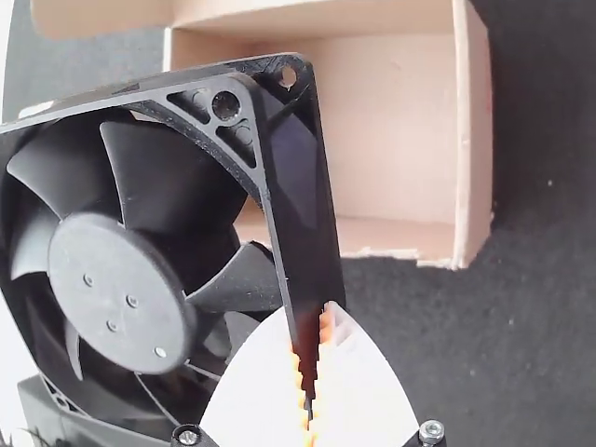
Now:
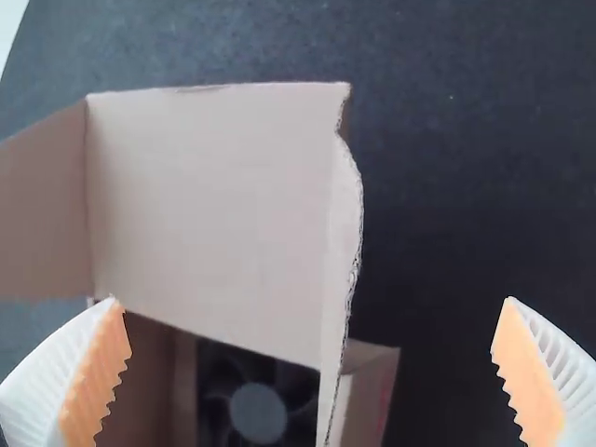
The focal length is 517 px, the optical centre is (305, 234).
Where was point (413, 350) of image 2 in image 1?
[500, 34]
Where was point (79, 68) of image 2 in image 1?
out of view
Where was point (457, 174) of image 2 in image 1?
out of view
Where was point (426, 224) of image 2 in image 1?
out of view
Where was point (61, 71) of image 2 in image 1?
out of view
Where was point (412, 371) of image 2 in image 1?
[504, 54]
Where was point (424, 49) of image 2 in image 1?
out of view
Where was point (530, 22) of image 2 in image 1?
out of view
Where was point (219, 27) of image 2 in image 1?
out of view
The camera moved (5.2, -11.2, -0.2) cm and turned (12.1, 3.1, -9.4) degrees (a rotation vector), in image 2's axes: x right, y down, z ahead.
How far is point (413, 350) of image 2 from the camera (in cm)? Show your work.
Same point in image 1: (500, 34)
Lens distortion: too large to triangulate
Depth by eye ≈ 29.5 cm
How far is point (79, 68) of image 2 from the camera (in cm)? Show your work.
Same point in image 1: out of view, so can't triangulate
Depth by eye ≈ 46.5 cm
